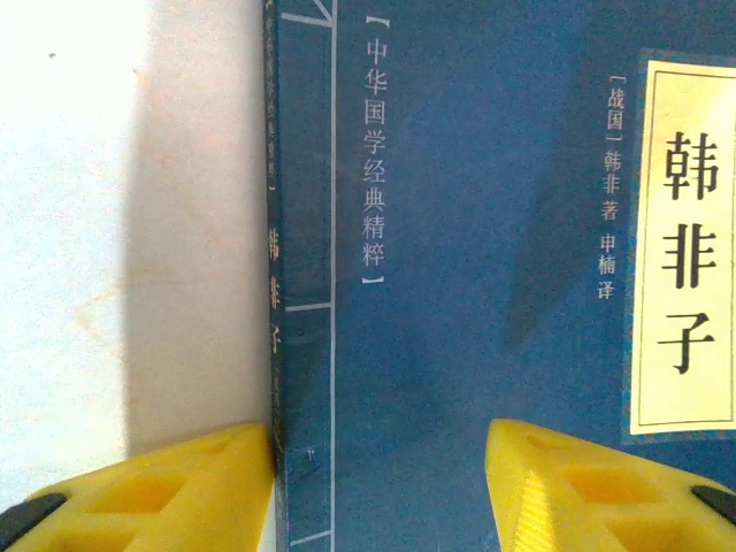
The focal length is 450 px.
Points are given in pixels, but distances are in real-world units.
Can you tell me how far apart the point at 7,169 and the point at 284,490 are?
2.83 inches

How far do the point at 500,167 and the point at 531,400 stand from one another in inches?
2.08

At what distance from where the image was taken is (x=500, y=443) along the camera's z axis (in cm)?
8.4

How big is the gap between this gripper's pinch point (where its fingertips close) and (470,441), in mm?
22

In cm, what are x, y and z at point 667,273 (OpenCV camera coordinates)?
(7.3, -0.1, 10.9)

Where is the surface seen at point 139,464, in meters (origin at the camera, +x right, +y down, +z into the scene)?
(-0.037, 0.031, 0.073)

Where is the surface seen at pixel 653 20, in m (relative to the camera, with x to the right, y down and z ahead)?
(0.062, -0.056, 0.098)

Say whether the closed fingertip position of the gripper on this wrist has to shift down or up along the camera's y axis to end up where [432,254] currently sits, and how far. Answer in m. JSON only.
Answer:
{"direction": "up", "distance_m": 0.039}

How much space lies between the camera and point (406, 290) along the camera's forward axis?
89 mm

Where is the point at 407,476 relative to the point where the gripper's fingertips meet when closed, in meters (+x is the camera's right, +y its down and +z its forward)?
(0.007, 0.008, 0.002)

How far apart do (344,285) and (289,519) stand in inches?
1.89

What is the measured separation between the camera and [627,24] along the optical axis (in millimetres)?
96

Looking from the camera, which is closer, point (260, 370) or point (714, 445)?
point (260, 370)

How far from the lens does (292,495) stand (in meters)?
0.088

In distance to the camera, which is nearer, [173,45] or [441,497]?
[173,45]

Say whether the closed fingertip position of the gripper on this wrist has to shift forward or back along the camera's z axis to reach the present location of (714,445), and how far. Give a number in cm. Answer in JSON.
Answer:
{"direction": "forward", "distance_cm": 2.6}

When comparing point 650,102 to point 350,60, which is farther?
point 650,102

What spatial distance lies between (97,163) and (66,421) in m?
0.043

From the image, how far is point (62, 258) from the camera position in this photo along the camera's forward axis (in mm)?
71

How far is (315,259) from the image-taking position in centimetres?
8.1

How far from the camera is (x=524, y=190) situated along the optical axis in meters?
0.095

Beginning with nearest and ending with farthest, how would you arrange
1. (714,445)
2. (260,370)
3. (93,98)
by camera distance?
1. (93,98)
2. (260,370)
3. (714,445)

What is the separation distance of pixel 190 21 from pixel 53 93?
2.4cm

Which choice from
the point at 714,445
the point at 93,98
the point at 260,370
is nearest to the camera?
the point at 93,98

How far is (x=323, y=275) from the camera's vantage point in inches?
3.24

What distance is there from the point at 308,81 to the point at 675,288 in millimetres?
99

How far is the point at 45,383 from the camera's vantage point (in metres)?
0.073
